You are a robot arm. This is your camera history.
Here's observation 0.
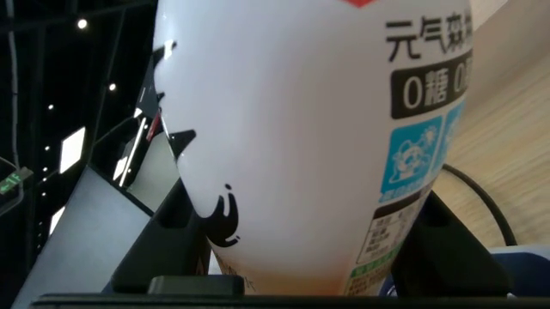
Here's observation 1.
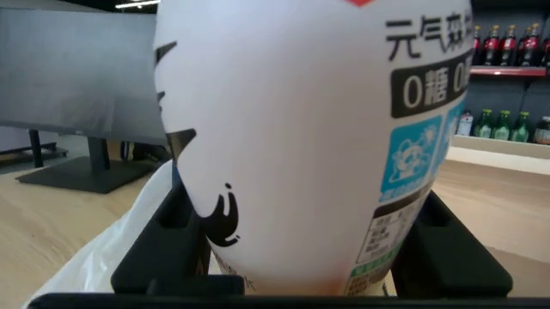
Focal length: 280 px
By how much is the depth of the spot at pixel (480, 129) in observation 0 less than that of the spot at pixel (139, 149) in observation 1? 534 mm
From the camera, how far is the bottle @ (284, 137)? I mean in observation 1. Approximately 53 mm
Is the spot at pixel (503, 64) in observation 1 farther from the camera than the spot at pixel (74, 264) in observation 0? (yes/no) Yes
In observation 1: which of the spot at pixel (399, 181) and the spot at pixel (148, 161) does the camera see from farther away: The spot at pixel (148, 161)
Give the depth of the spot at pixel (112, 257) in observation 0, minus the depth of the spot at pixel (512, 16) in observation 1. -1038 mm
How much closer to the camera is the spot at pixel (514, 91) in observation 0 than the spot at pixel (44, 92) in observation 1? 389 mm
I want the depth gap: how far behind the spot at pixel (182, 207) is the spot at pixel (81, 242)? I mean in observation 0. Approximately 500 mm
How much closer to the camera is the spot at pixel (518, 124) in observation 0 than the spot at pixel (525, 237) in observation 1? 205 mm
